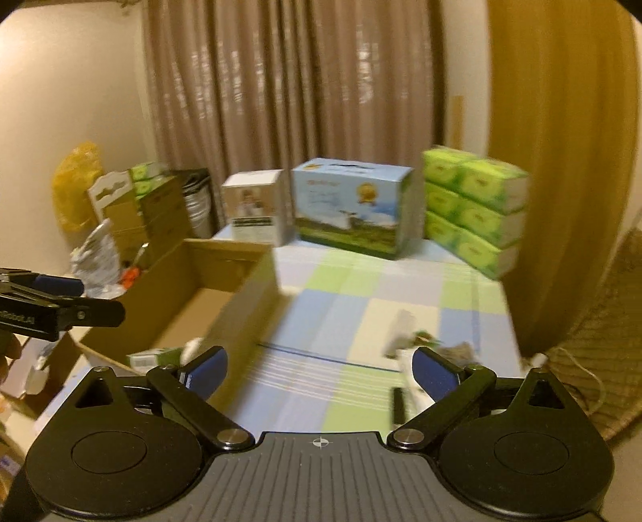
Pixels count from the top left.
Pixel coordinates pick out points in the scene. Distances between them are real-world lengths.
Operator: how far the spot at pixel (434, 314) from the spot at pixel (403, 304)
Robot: 2.7 in.
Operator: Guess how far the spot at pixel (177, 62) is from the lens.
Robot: 54.6 in.
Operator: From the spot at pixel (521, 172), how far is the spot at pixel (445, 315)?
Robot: 13.5 in.
